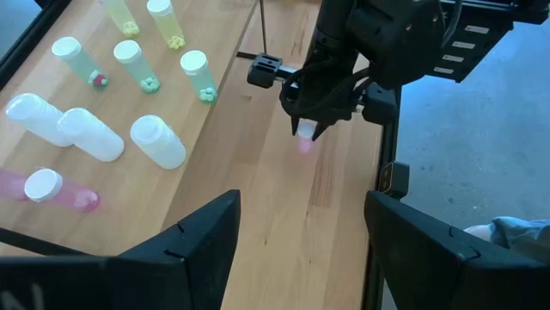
Left or right of the gripper: the white-capped bottle at (153, 136)?
[A] right [B] left
B
With respect to the gripper, is the white bottle at (88, 133) located on the left or on the right?
[A] left [B] right
A
To center the gripper on the pink bottle at (48, 188), go left or right?
[A] left [B] right
A
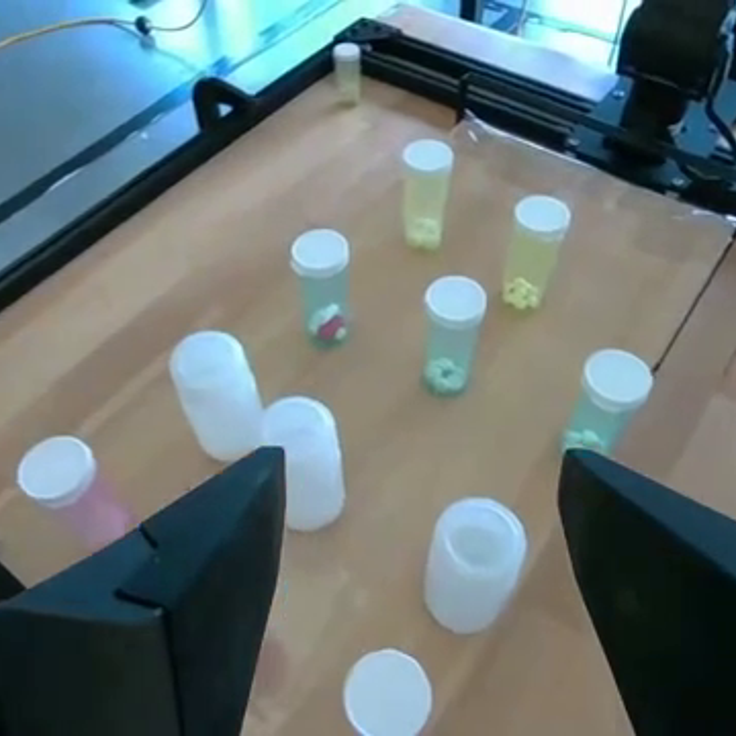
Left or right of the gripper: the white bottle at (215, 381)?
[A] right [B] left
B
With respect to the gripper, is the pink bottle at (60, 481) located on the left or on the right?
[A] left [B] right
A
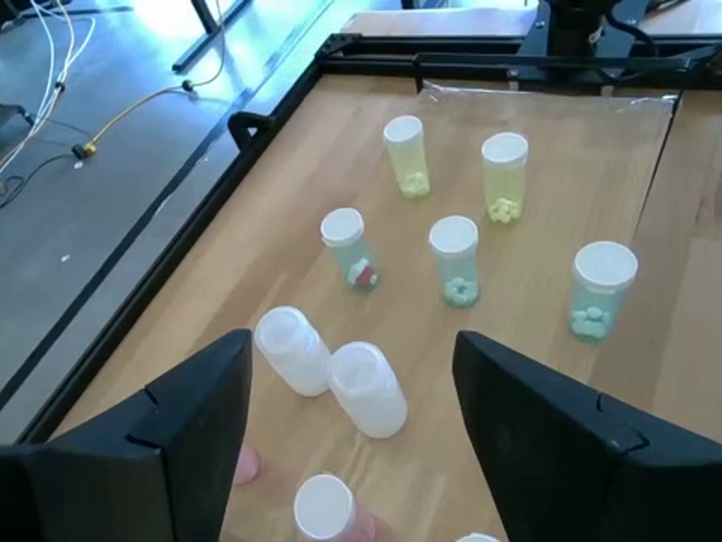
Left or right of the gripper: the white bottle at (292, 347)?
[A] left [B] right
A
